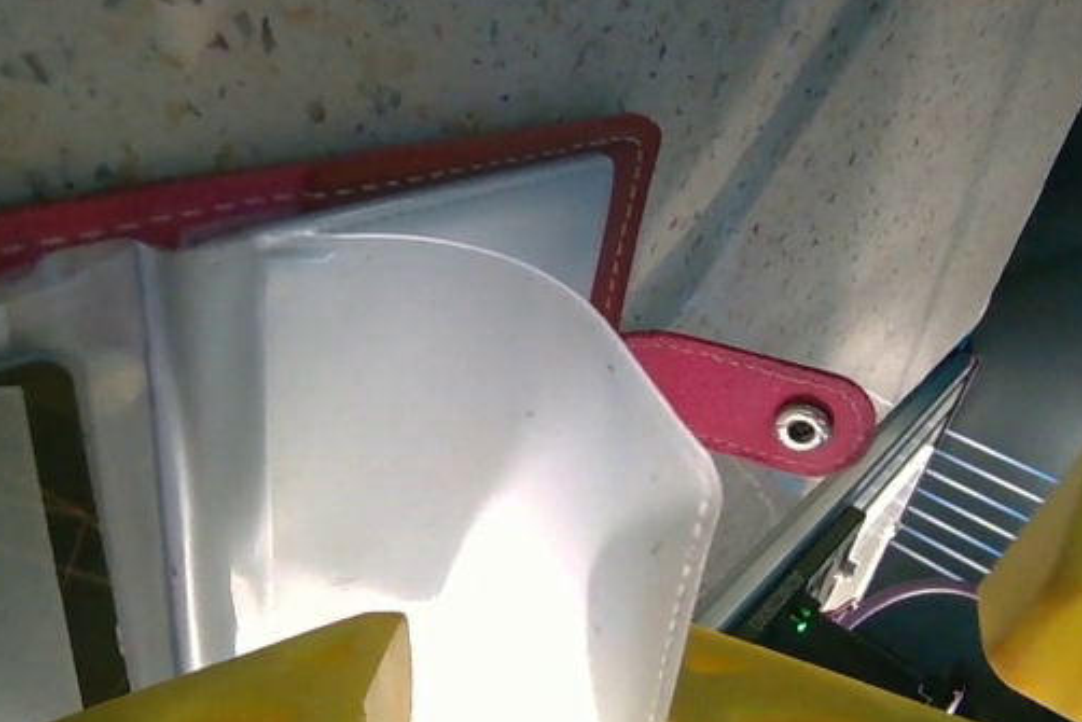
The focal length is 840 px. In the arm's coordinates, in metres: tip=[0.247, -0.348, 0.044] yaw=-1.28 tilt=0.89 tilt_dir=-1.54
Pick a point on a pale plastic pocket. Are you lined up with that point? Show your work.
Pale plastic pocket: at (488, 475)
Where the gripper would land if lowered straight down: (430, 592)
Error right in the picture ≈ 0.008 m
Error up in the picture ≈ 0.014 m
Picture right, in the arm's axes = (cos(yaw), sin(yaw)) = (cos(-1.28), sin(-1.28)) = (0.287, -0.958)
Picture up, in the arm's axes = (-sin(yaw), cos(yaw)) = (0.958, 0.287)
Move = error right * picture right + error up * picture up = 0.008 * (0.287, -0.958) + 0.014 * (0.958, 0.287) = (0.016, -0.004) m
Goal = tip + move = (0.247, -0.348) + (0.016, -0.004) = (0.263, -0.352) m
Length of the move = sqrt(0.016^2 + (-0.004)^2) = 0.016 m
Lined up (within 0.02 m)? 0.016 < 0.02, so yes
